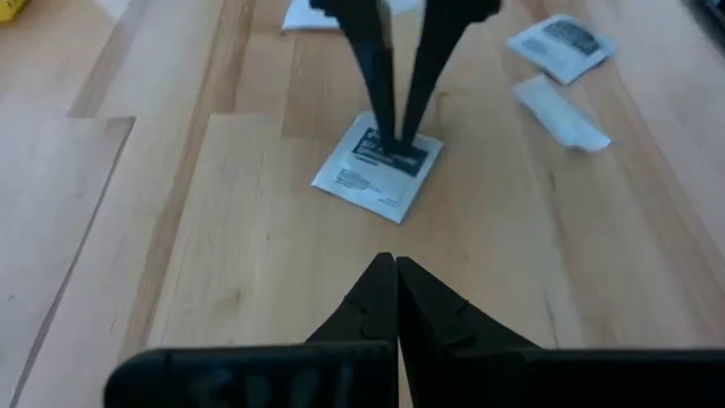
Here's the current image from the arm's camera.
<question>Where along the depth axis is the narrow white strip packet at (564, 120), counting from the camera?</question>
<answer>20.3 centimetres.</answer>
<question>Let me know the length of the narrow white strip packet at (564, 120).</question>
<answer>5.8 centimetres.</answer>
